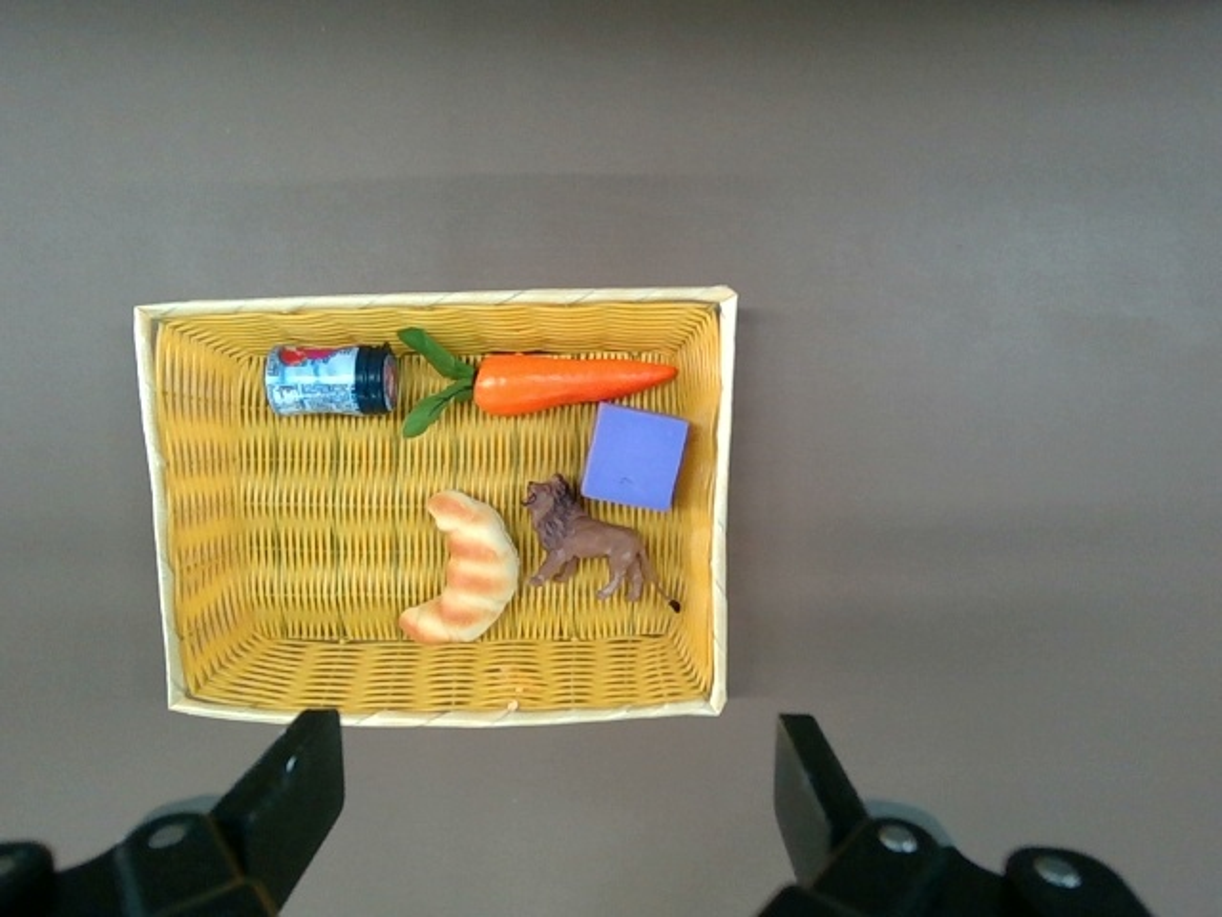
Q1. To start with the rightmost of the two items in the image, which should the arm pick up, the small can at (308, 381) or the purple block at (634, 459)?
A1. the purple block

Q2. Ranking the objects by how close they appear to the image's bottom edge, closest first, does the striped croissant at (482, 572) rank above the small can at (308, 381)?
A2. yes

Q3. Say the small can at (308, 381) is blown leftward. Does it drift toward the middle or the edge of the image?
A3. the edge

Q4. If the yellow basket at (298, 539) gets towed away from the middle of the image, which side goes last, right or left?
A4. right

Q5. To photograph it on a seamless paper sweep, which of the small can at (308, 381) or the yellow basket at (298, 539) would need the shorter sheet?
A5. the small can

